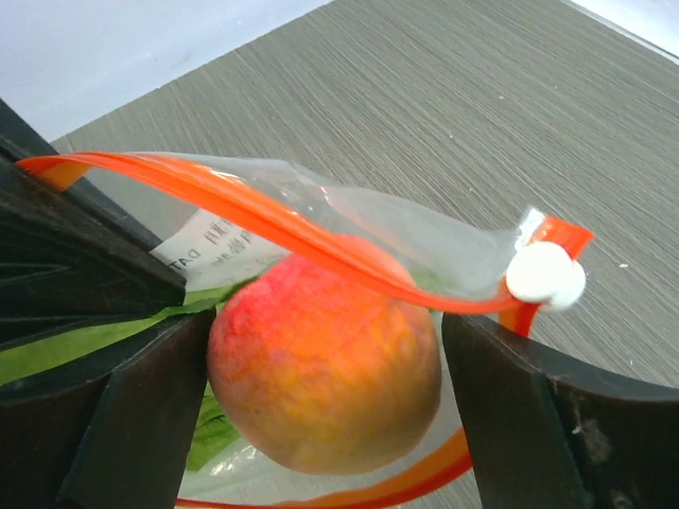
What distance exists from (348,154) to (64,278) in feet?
1.090

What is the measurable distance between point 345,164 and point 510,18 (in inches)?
10.79

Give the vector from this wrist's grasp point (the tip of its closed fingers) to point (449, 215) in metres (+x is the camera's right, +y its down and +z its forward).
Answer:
(0.102, -0.055, 0.209)

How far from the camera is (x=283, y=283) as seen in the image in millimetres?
118

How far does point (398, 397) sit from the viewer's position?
110 mm

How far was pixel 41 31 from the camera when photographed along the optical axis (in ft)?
1.450

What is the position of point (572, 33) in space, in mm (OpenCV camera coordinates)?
(257, -244, 444)

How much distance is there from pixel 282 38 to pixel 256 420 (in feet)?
1.679

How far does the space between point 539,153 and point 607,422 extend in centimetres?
36.8

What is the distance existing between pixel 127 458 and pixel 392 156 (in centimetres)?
35.5

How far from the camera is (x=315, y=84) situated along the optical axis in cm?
46.3

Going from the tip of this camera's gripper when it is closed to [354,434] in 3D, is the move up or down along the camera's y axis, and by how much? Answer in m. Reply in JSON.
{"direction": "down", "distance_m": 0.028}

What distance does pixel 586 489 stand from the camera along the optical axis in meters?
0.069

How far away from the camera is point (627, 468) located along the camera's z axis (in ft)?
0.194

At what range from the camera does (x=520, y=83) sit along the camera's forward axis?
0.420 m

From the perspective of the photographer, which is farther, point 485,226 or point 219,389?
point 485,226

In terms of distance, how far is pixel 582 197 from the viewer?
13.69 inches

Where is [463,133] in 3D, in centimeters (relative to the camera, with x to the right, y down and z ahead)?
(12.4, -12.1, 39.9)

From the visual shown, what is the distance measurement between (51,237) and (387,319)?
0.271ft

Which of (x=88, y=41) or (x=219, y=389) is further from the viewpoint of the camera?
(x=88, y=41)

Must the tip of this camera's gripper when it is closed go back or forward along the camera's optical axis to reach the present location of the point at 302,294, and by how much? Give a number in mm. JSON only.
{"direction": "back", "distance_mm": 34}

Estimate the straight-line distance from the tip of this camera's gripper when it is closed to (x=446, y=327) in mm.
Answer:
42

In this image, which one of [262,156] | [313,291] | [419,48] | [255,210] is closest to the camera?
[255,210]

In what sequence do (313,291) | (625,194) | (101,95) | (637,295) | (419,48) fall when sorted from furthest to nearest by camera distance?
(101,95)
(419,48)
(625,194)
(637,295)
(313,291)

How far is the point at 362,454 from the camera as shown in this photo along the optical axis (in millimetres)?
112

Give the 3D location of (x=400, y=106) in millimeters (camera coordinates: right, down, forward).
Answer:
(69, -158, 428)

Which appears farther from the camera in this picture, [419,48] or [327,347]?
[419,48]
